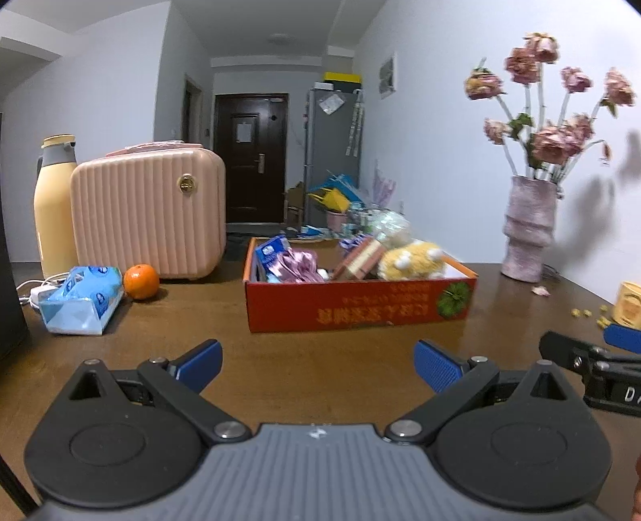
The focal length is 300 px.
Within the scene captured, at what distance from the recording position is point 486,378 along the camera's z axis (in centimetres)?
8.0

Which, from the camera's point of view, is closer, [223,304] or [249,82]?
[223,304]

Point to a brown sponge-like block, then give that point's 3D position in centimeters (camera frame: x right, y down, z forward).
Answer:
(357, 257), at (4.8, -0.4, 39.2)

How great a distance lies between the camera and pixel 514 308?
0.461 m

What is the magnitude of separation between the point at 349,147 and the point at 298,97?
6.689 feet

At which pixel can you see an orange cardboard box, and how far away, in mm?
(361,309), 382 mm

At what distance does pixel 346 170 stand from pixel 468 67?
2.042 metres

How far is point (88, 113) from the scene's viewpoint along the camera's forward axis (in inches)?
79.26

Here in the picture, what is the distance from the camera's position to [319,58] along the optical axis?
151.88 inches

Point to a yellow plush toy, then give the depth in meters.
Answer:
(413, 261), 0.402 meters

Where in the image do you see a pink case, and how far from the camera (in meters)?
(150, 210), 0.455 meters

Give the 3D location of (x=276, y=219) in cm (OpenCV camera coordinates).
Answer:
(-72.5, -66.8, 488.6)

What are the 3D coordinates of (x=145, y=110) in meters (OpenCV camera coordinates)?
(-1.575, -1.367, 2.147)

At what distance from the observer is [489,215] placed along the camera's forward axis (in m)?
1.065

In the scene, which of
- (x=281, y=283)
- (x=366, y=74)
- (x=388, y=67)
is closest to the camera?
(x=281, y=283)

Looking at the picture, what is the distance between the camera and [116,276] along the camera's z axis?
0.398 m

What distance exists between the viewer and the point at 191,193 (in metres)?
0.461

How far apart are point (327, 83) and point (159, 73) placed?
1740 millimetres

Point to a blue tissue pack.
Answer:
(81, 299)

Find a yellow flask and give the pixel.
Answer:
(55, 204)

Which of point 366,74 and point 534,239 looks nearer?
point 534,239

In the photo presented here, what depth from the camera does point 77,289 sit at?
1.037 ft

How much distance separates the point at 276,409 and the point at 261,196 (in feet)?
15.509
